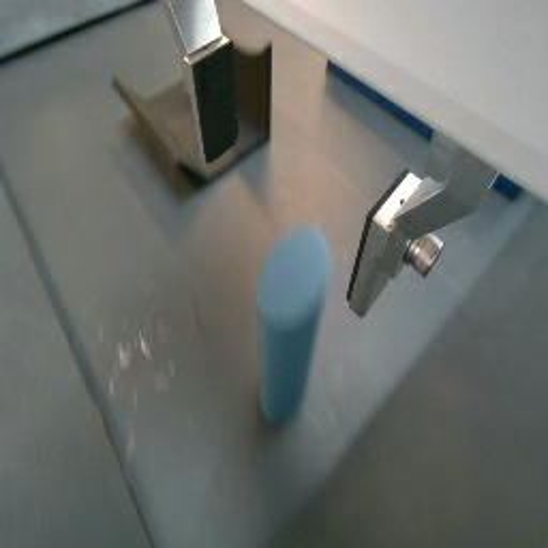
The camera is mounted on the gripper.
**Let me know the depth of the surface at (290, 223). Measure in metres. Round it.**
0.29

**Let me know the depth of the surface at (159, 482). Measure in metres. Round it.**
0.20

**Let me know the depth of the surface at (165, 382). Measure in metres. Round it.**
0.23

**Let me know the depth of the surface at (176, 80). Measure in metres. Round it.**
0.39

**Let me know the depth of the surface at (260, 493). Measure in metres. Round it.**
0.20

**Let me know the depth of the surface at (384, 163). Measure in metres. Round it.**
0.33

